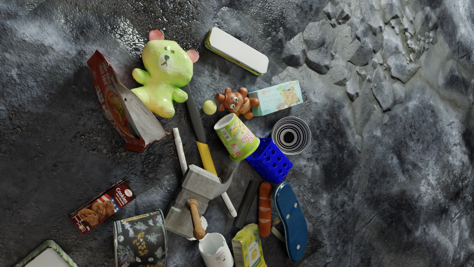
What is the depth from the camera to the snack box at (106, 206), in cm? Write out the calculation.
Edges: (75, 225), (130, 187)
Physical span parallel to the image plane ~ 15.6 cm
Span in the image = sqrt((130 - 75)**2 + (225 - 187)**2) = 67 px
Focal length ~ 340 px
Depth = focal length * physical span / span in the image = 340 * 15.6 / 67 = 79.2 cm
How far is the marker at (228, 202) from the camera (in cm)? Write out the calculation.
Edges: (223, 192), (235, 217)
Physical span parallel to the image plane ~ 7.8 cm
Span in the image = sqrt((235 - 223)**2 + (217 - 192)**2) = 28 px
Depth = focal length * physical span / span in the image = 340 * 7.8 / 28 = 94.7 cm
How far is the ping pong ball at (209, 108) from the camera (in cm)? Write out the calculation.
Edges: (209, 100), (209, 115)
Physical span parallel to the image plane ~ 4.1 cm
Span in the image = 115 - 100 = 15 px
Depth = focal length * physical span / span in the image = 340 * 4.1 / 15 = 92.9 cm
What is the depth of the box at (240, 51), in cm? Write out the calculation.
Edges: (206, 35), (267, 68)
Physical span parallel to the image plane ~ 20.1 cm
Span in the image = sqrt((267 - 206)**2 + (68 - 35)**2) = 69 px
Depth = focal length * physical span / span in the image = 340 * 20.1 / 69 = 99.0 cm
